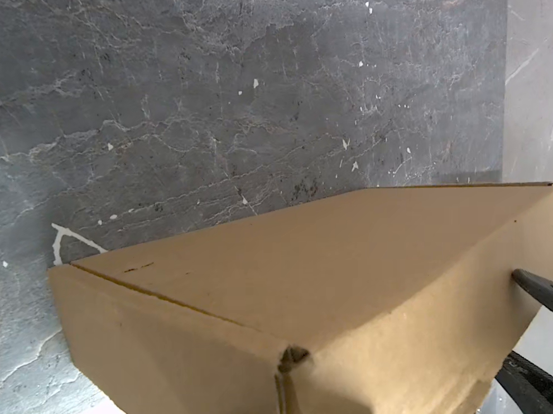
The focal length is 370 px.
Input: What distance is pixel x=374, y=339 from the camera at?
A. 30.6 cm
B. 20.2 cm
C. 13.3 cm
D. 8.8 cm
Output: D. 8.8 cm
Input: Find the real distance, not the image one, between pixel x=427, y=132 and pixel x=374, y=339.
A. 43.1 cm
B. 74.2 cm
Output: A. 43.1 cm
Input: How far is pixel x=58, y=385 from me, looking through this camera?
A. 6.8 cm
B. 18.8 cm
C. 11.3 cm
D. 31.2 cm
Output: B. 18.8 cm
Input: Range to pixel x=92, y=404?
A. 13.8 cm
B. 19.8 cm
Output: B. 19.8 cm
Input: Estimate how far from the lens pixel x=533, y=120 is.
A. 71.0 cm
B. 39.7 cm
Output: A. 71.0 cm
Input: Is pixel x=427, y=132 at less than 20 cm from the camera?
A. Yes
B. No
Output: B. No
